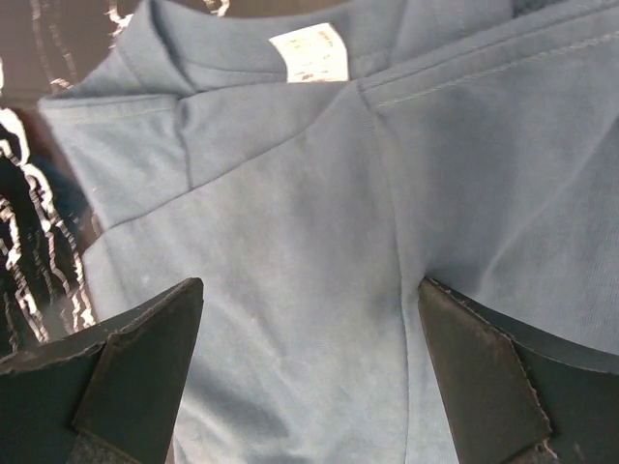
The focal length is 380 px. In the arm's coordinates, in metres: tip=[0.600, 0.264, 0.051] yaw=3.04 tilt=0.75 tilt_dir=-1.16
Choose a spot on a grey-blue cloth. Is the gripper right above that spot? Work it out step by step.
Grey-blue cloth: pixel (458, 164)
Going straight down, the gripper lands at: (334, 265)
Error right in the image ≈ 0.051 m
Error up in the image ≈ 0.046 m
Image right, in the arm's axes = (cos(yaw), sin(yaw)) = (cos(3.04), sin(3.04)) = (-0.995, 0.101)
Image up, in the arm's axes = (-sin(yaw), cos(yaw)) = (-0.101, -0.995)
Move = error right * image right + error up * image up = 0.051 * (-0.995, 0.101) + 0.046 * (-0.101, -0.995) = (-0.055, -0.041) m
New position = tip + move = (0.600, 0.264) + (-0.055, -0.041) = (0.545, 0.223) m
Length of the move = sqrt((-0.055)^2 + (-0.041)^2) = 0.069 m
Lined up (within 0.02 m)? 0.069 >= 0.02, so no
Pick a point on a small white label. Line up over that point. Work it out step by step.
Small white label: pixel (312, 50)
Going straight down, the gripper lands at: (334, 265)
Error right in the image ≈ -0.007 m
Error up in the image ≈ 0.091 m
Image right, in the arm's axes = (cos(yaw), sin(yaw)) = (cos(3.04), sin(3.04)) = (-0.995, 0.101)
Image up, in the arm's axes = (-sin(yaw), cos(yaw)) = (-0.101, -0.995)
Move = error right * image right + error up * image up = -0.007 * (-0.995, 0.101) + 0.091 * (-0.101, -0.995) = (-0.002, -0.091) m
New position = tip + move = (0.600, 0.264) + (-0.002, -0.091) = (0.598, 0.173) m
Length of the move = sqrt((-0.002)^2 + (-0.091)^2) = 0.091 m
Lined up before the move (within 0.02 m)? 0.091 >= 0.02, so no
